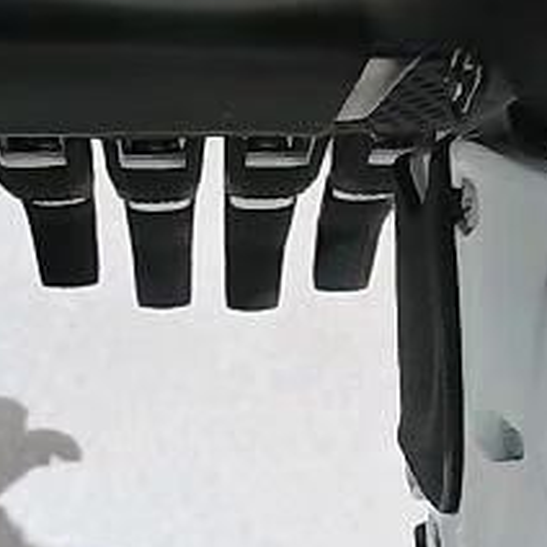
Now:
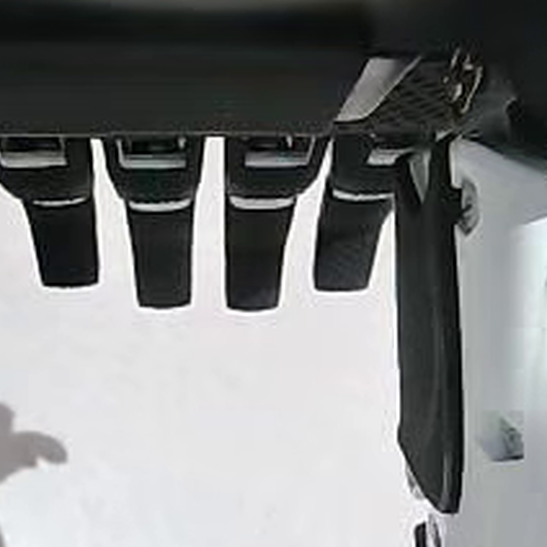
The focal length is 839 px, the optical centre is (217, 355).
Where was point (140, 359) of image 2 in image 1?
[239, 407]
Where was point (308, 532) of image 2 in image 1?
out of view
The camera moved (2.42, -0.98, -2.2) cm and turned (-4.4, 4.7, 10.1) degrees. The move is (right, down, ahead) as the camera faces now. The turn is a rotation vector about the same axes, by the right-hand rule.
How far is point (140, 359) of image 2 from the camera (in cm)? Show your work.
Match in image 1: (239, 407)
Lens distortion: small
With the camera's turn undone = (239, 407) rotated by (4.4, -4.7, -10.1) degrees = (174, 344)
Disparity in x = 174 - 140 = 34 px
Pixels from centre = 174 - 217 = -43 px
Depth = (focal length * move right - pixels from centre * move ahead) / disparity = (839 * 2.42 - (-43) * (-2.2)) / 34 = (2030.38 - 94.6) / 34 = 1935.78 / 34 = 56.9 cm
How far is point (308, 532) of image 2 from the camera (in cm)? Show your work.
Match in image 1: out of view, so can't triangulate
Estimated depth: about 58.3 cm
